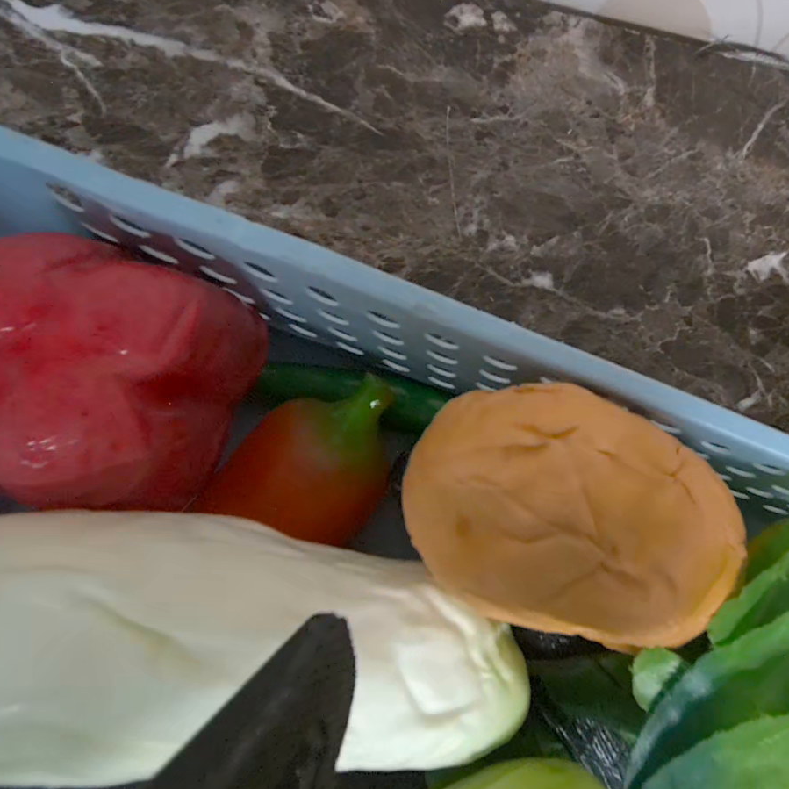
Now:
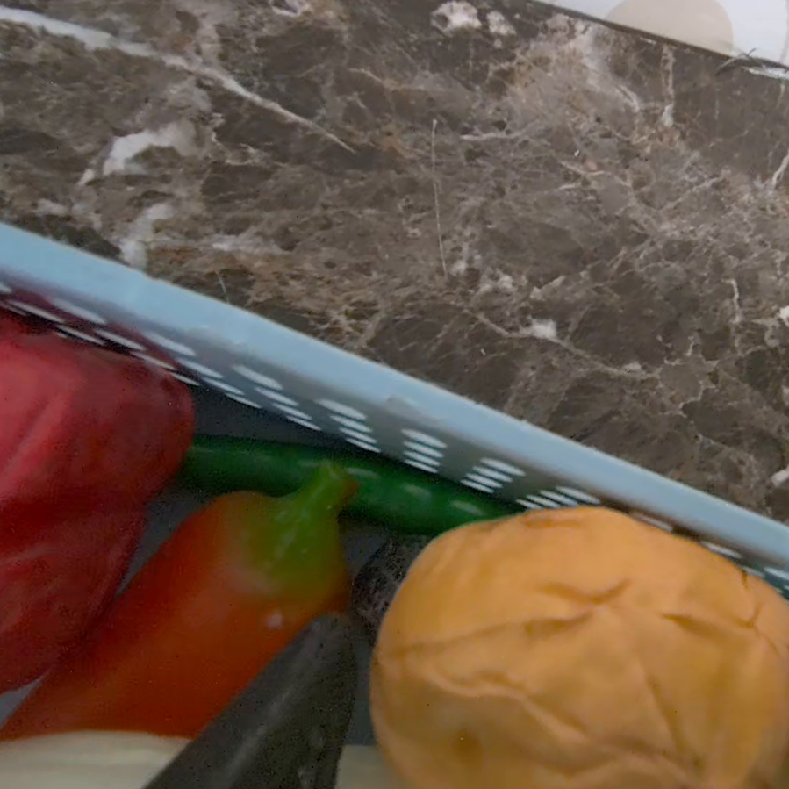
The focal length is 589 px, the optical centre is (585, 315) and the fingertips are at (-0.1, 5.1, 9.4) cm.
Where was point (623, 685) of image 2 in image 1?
[565, 489]
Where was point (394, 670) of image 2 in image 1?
[417, 477]
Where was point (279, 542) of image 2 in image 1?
[336, 431]
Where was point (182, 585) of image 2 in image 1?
[267, 460]
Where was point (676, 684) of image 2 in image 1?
[602, 495]
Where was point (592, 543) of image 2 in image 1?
[557, 403]
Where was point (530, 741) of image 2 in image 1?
[501, 520]
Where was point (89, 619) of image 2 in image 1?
[202, 481]
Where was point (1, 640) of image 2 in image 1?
[157, 473]
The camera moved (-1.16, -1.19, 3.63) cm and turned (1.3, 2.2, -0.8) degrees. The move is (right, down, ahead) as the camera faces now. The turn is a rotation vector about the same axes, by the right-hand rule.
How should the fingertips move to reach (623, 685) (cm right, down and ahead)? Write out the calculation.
Match in image 1: (565, 489)
Lens distortion: small
Without the rotation = (565, 489) rotated by (-1.3, -2.2, 0.8) degrees = (540, 504)
Shift in y = 504 - 685 = -181 px
Pixels from centre = 504 - 315 = 189 px
Depth = (focal length * move down - pixels from centre * move ahead) / shift = (589 * (-1.19) - 189 * 3.63) / (-181) = (-700.91 - 686.07) / (-181) = -1386.98 / (-181) = 7.7 cm
Right of the camera ~ 0.5 cm
Down from the camera ~ 4.5 cm
From the fingertips = (right, down, depth) - fingertips = (0.5, 4.5, 7.7) - (-0.1, 5.1, 9.4) = (0.6, -0.6, -1.7) cm
If I closed now, would that point be between the fingertips? maybe
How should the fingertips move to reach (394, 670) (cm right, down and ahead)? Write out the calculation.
Match in image 1: (417, 477)
Lens distortion: small
Without the rotation = (417, 477) rotated by (-1.3, -2.2, 0.8) degrees = (389, 491)
Shift in y = 491 - 670 = -179 px
Pixels from centre = 491 - 315 = 176 px
Depth = (focal length * move down - pixels from centre * move ahead) / shift = (589 * (-1.19) - 176 * 3.63) / (-179) = (-700.91 - 638.88) / (-179) = -1339.79 / (-179) = 7.5 cm
Right of the camera ~ -2.4 cm
Down from the camera ~ 4.2 cm
From the fingertips = (right, down, depth) - fingertips = (-2.4, 4.2, 7.5) - (-0.1, 5.1, 9.4) = (-2.3, -0.9, -1.9) cm
If I closed now, would that point be between the fingertips? maybe
